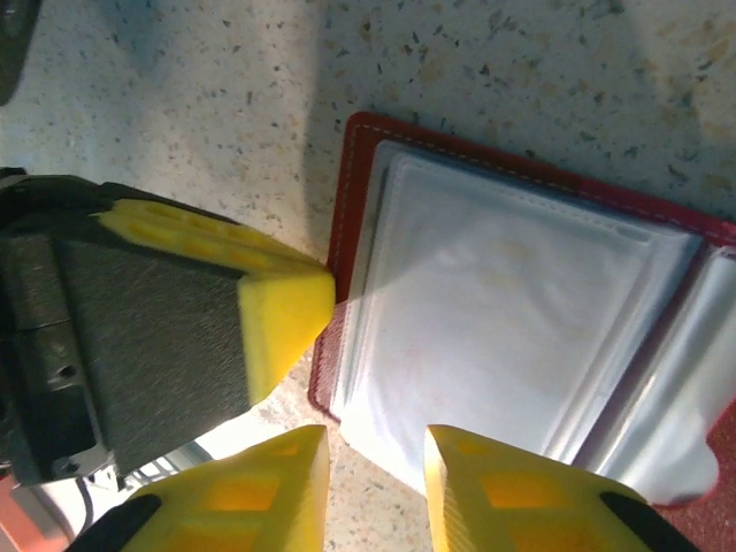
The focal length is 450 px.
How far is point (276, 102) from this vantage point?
0.134 meters

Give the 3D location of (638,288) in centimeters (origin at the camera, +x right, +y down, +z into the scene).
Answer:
(5.1, 0.1, 8.5)

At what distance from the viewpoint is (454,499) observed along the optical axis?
0.063m

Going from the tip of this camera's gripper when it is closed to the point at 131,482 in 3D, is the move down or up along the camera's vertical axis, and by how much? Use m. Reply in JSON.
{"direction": "down", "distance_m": 0.112}

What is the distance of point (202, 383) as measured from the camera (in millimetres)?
105

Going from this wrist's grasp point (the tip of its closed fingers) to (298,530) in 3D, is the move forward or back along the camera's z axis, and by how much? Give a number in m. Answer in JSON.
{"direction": "back", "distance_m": 0.031}

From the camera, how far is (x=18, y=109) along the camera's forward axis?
23.5 cm

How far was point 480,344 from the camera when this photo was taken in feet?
0.352

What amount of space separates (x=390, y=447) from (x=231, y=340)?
0.062 m

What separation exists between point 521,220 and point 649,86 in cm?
3.3

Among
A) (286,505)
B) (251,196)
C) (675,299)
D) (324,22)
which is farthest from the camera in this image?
(251,196)

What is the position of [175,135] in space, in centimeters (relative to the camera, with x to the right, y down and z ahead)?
(-7.2, -5.4, 16.7)

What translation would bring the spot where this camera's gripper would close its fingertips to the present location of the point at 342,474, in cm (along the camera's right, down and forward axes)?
(-1.2, 4.2, 8.5)

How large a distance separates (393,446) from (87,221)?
0.329 feet

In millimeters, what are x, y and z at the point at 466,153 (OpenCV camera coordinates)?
(22, -29, 104)

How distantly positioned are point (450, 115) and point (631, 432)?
0.082 meters

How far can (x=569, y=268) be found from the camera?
90 mm

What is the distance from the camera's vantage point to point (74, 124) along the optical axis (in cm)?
20.8

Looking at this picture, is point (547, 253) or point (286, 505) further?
point (547, 253)

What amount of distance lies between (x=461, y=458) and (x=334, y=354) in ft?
0.259

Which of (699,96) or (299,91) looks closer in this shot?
(699,96)

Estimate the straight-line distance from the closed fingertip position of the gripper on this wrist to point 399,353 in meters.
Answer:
0.034

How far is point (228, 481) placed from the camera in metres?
0.070

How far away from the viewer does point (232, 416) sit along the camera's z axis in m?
0.111

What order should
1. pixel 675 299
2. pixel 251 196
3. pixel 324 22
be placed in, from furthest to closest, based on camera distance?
1. pixel 251 196
2. pixel 324 22
3. pixel 675 299

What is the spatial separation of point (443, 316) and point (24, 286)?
90 mm
